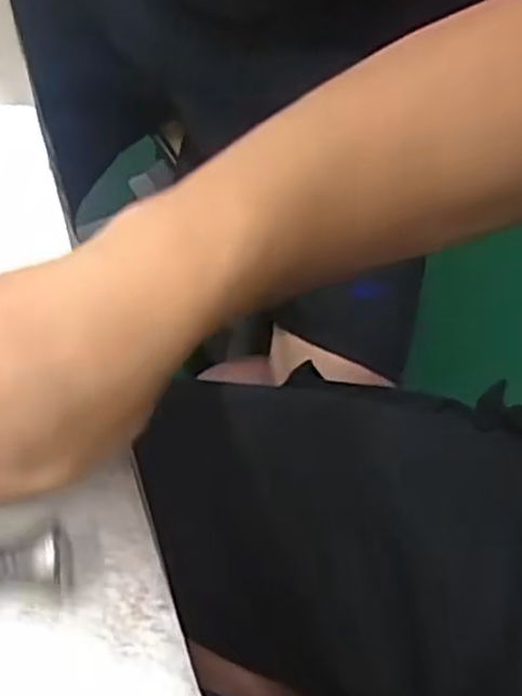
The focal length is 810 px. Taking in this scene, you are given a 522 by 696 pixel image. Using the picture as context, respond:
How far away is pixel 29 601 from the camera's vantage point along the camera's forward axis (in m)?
0.293

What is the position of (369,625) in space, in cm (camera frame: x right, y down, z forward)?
(6.5, 17.5, 50.2)

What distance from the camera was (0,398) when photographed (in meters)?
0.254

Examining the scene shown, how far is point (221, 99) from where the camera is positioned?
2.940 ft

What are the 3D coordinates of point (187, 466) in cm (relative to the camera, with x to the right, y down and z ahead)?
(-5.0, 8.0, 52.5)

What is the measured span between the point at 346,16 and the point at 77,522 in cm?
64.5

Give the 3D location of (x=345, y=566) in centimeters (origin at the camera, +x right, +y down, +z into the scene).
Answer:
(5.1, 14.1, 51.4)

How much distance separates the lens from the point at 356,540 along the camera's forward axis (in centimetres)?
51.8

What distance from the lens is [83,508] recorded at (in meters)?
0.317

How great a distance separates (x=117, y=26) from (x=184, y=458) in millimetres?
498

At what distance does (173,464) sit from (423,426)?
0.162 m

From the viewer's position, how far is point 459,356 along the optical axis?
56.96 inches

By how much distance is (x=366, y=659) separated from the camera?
0.492 meters

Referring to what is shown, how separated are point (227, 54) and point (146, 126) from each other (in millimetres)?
123

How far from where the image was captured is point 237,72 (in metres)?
0.869

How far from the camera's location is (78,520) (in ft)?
1.033
